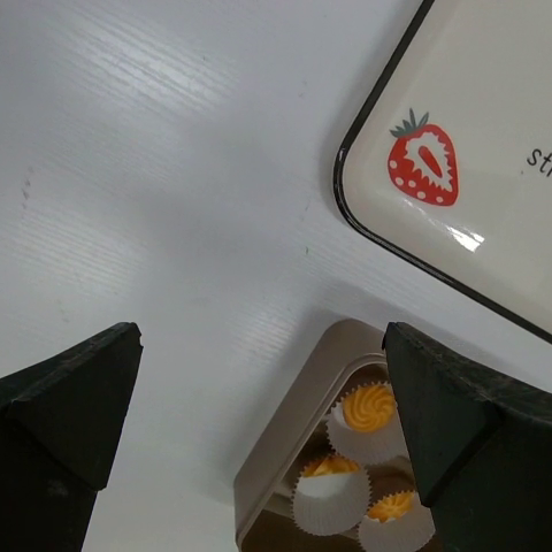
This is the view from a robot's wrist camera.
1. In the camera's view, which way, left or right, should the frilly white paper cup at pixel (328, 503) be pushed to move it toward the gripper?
left
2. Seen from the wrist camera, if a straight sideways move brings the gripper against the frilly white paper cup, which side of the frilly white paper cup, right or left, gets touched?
left
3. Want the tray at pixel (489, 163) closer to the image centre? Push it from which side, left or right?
right
